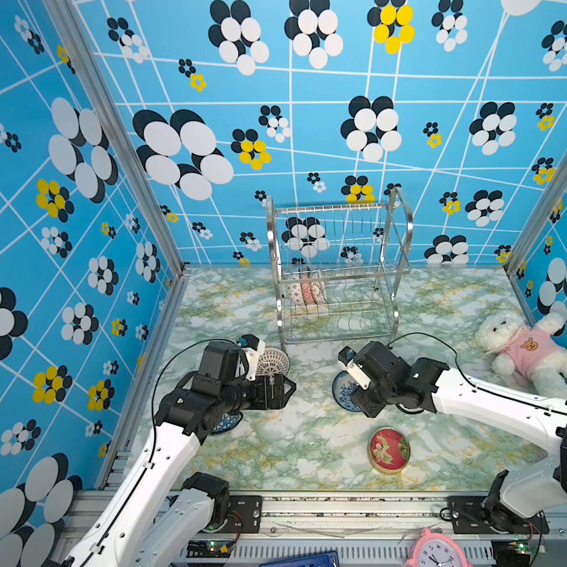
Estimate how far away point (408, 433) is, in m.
0.863
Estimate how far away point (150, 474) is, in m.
0.459
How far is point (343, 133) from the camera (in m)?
0.917
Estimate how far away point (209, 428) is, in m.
0.537
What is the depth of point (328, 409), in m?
0.903
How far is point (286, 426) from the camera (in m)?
0.875
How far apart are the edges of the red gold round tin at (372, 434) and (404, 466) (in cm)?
9.7
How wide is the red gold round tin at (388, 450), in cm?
10.6
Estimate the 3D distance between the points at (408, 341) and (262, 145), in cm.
69.0
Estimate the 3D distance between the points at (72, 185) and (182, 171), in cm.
29.6
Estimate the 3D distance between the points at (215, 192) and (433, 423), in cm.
89.5
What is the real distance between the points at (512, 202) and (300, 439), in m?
0.926
